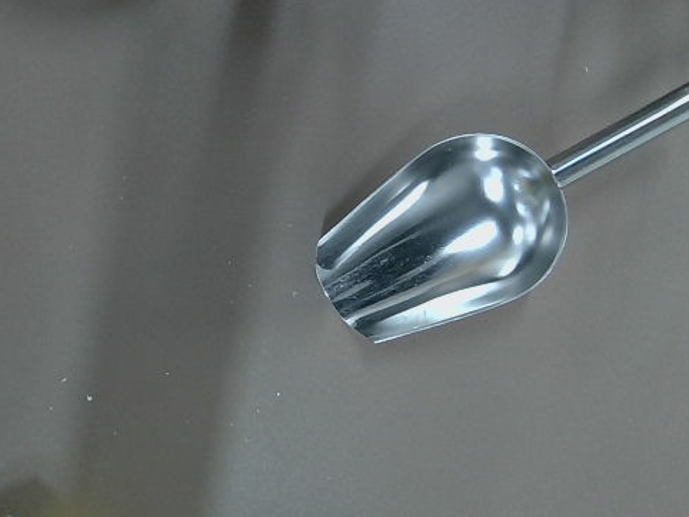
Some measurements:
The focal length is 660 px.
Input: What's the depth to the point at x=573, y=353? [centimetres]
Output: Roughly 41.5 cm
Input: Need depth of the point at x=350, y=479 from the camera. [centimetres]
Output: Roughly 41.8 cm
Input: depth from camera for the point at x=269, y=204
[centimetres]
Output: Roughly 40.5 cm
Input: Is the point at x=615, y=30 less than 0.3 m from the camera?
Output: No
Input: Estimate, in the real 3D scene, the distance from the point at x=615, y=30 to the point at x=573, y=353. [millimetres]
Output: Roughly 199 mm
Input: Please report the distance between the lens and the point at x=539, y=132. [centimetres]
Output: Roughly 40.6 cm
